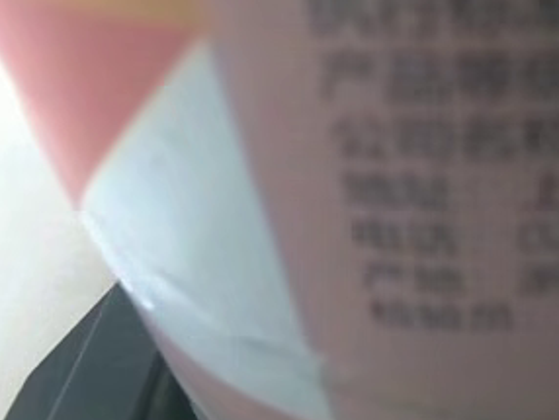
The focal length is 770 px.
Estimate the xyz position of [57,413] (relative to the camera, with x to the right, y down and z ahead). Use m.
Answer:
(-0.017, 0.016, 0.064)

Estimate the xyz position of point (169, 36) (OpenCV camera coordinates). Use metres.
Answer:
(-0.006, -0.010, 0.044)

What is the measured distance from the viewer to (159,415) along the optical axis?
0.064m

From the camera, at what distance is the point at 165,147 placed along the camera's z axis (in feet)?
0.161

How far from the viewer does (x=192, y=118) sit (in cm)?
4.7

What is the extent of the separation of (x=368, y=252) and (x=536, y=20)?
0.017 meters

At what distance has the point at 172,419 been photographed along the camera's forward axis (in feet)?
0.215

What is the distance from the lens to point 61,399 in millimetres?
65

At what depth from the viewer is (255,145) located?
4.5cm

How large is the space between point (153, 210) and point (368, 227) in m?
0.016

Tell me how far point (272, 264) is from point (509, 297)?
0.015m

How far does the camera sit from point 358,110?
0.041 metres

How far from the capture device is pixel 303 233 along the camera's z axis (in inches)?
1.88

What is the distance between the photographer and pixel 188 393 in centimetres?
6.3

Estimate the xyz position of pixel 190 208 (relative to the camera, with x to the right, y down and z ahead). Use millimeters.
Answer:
(-6, 0, 51)
